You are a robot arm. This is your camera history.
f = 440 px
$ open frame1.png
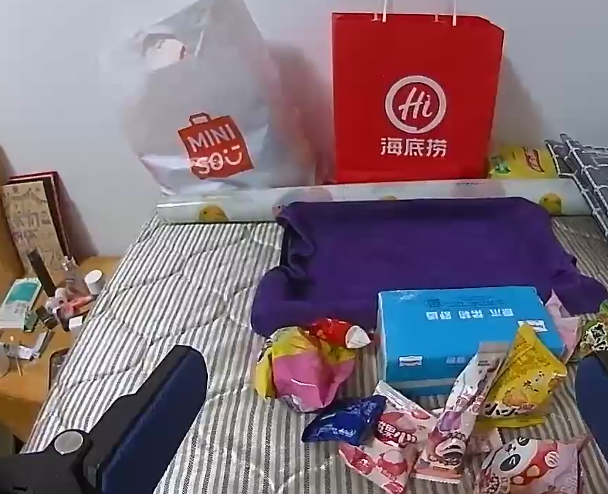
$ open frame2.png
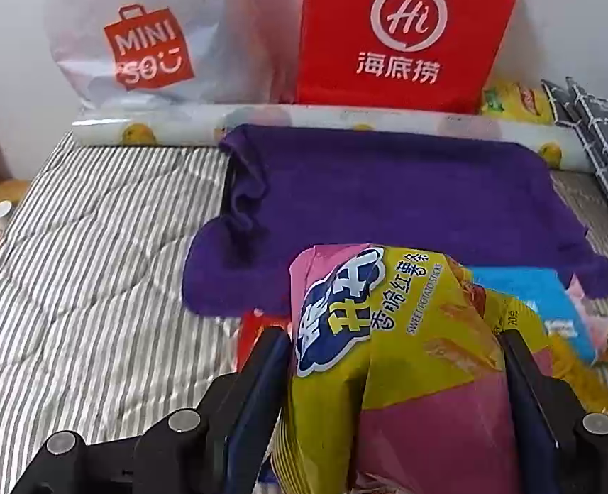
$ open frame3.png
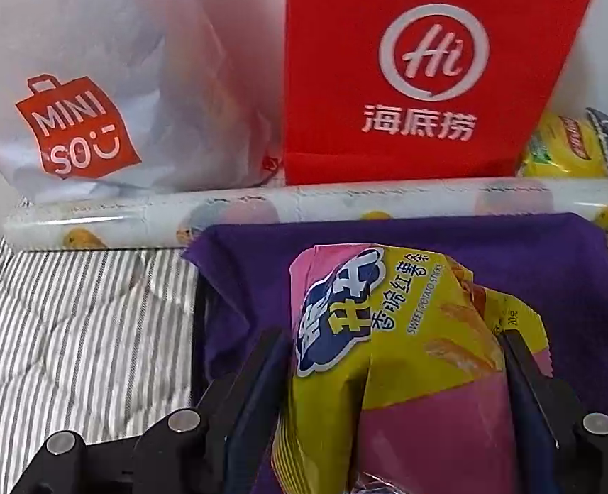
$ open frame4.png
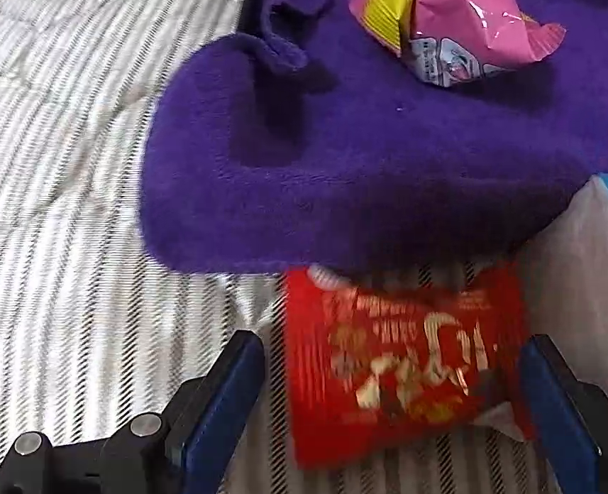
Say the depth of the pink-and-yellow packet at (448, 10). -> approx. 132 mm
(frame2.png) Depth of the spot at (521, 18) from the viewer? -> approx. 503 mm
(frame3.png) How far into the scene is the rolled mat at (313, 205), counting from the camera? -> approx. 339 mm
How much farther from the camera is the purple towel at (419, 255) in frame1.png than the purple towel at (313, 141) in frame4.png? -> 368 mm
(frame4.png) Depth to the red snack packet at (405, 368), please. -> approx. 105 mm
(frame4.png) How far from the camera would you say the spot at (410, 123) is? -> approx. 166 mm
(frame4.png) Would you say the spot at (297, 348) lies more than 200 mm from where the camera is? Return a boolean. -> false
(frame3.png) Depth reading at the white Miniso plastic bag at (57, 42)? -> approx. 233 mm
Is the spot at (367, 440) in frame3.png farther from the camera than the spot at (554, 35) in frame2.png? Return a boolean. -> false
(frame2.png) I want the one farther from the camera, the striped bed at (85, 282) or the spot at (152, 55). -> the spot at (152, 55)
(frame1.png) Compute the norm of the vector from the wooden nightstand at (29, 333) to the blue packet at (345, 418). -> approx. 688 mm
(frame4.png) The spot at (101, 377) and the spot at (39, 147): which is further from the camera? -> the spot at (39, 147)
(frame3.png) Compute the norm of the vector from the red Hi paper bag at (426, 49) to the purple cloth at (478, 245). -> approx. 170 mm
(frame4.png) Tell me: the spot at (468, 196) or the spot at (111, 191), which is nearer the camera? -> the spot at (468, 196)
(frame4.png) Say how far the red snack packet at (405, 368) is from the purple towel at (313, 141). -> approx. 90 mm
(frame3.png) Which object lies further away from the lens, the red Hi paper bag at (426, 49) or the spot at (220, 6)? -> the spot at (220, 6)
